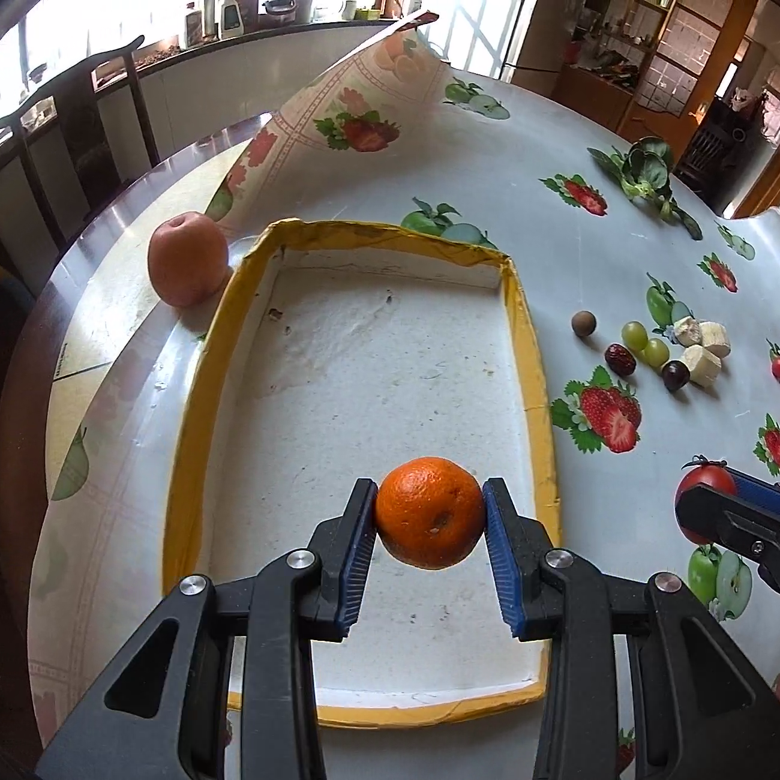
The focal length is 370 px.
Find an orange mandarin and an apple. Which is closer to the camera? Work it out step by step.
Orange mandarin: pixel (431, 512), depth ≈ 10.1 cm
Apple: pixel (188, 260), depth ≈ 20.9 cm
Comparison: 10.1 < 20.9
Closer to the camera: orange mandarin
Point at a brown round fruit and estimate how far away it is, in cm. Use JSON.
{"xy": [584, 324], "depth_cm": 27.8}
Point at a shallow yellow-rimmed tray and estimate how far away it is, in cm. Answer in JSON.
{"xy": [534, 360], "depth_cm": 22.0}
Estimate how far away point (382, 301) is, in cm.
26.7
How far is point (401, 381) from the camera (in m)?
0.24
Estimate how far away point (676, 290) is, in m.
0.34
